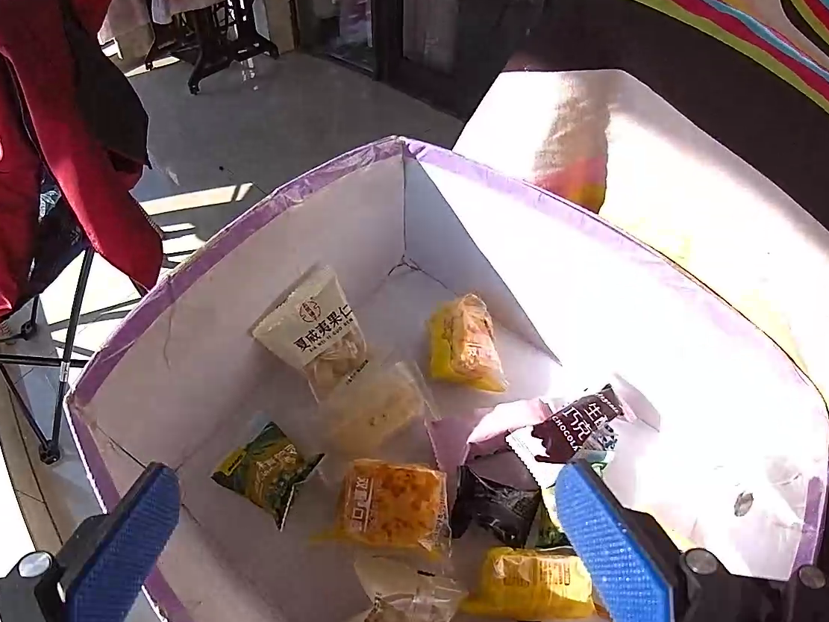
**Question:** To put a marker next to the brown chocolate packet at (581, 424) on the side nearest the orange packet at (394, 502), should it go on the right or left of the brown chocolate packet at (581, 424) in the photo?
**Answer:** left

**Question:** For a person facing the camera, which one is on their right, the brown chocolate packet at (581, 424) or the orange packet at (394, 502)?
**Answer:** the orange packet

